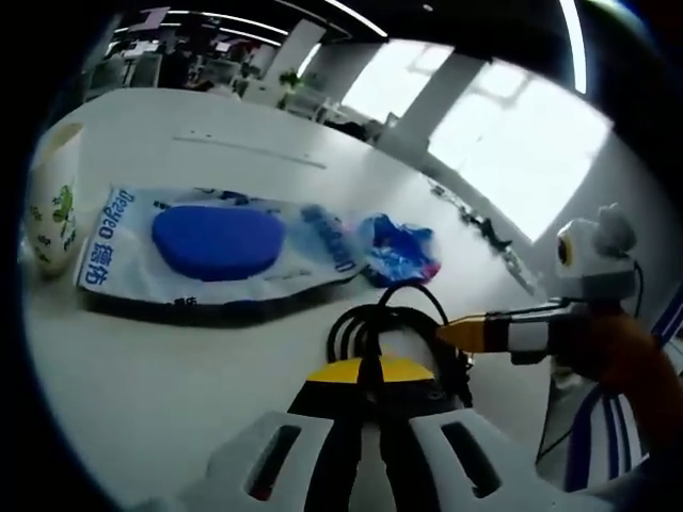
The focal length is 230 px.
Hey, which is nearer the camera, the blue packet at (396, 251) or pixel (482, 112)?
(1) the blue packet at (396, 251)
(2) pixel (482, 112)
(1)
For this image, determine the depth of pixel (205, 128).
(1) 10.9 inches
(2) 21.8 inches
(1)
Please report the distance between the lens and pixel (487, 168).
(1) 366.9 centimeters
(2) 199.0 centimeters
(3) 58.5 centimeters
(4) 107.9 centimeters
(2)
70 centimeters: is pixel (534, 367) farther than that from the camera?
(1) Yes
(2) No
(2)
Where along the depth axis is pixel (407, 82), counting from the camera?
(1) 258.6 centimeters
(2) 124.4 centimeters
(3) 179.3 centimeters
(1)
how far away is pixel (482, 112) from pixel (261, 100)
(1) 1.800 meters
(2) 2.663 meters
(2)
